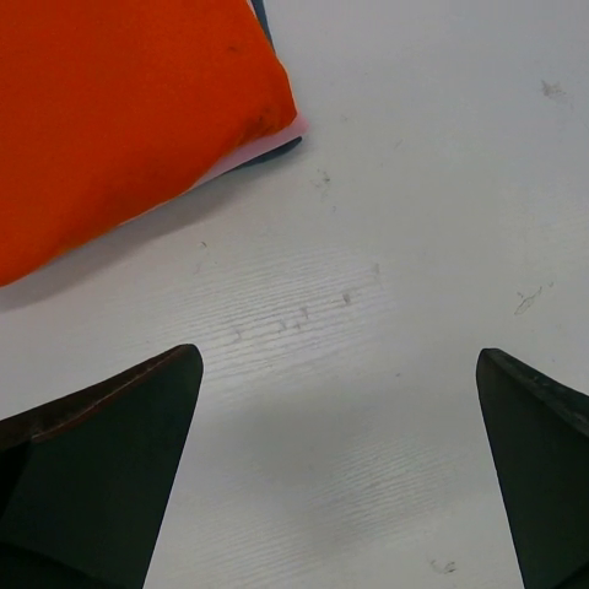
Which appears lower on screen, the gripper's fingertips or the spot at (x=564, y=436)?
The spot at (x=564, y=436)

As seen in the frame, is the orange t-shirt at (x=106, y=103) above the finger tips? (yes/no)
Yes

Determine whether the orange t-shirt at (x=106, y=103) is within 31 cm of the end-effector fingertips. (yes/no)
Yes

